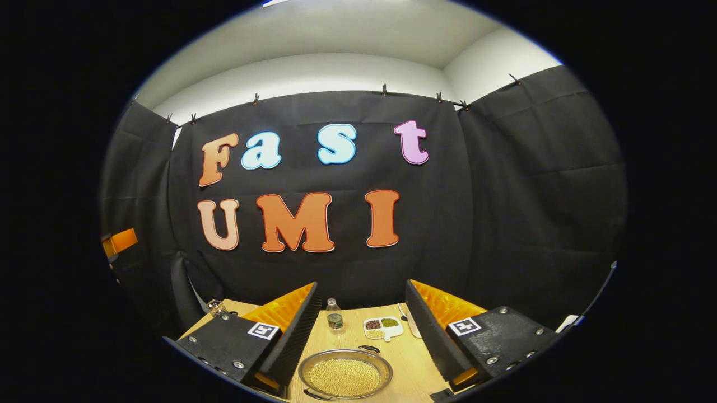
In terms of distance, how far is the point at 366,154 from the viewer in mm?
843

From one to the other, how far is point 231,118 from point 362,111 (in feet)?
2.71

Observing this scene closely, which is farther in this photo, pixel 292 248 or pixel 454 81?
pixel 454 81

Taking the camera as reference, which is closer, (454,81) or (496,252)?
(496,252)

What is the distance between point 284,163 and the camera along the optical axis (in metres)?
0.80

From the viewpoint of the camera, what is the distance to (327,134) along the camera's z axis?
828mm

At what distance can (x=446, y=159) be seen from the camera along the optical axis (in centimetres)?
90.7

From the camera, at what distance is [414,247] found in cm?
84.2

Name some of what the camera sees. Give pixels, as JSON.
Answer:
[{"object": "wooden table", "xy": [403, 358]}, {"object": "pot", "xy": [345, 374]}]

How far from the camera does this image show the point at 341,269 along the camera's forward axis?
0.80m

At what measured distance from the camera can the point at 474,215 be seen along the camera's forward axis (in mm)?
896

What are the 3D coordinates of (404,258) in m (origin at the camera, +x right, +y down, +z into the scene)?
(0.221, 0.300, 0.834)

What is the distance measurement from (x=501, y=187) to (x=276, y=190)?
3.785 feet

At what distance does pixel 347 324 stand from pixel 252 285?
0.55 m

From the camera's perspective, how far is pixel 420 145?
905mm

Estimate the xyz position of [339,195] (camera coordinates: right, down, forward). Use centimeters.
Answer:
(-9.0, -5.2, 81.0)

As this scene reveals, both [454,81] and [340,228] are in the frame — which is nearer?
[340,228]

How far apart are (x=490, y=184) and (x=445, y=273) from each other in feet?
2.05
